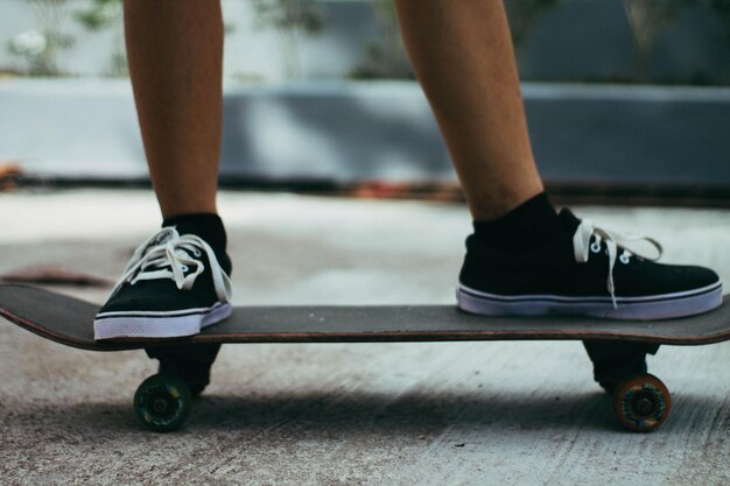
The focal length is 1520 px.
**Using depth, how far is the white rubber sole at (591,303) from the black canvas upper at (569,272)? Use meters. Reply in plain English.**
About 0.04 m apart.

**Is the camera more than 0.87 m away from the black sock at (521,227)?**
Yes

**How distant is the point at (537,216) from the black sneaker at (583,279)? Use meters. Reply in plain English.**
I get 0.08 m.

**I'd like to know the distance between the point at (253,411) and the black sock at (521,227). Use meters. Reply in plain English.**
The distance is about 0.32 m.

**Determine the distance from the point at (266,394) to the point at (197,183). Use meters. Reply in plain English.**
0.23 m or so.

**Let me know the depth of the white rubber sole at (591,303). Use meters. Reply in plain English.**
About 1.45 m.

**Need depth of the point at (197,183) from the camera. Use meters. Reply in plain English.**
Maybe 1.50 m.

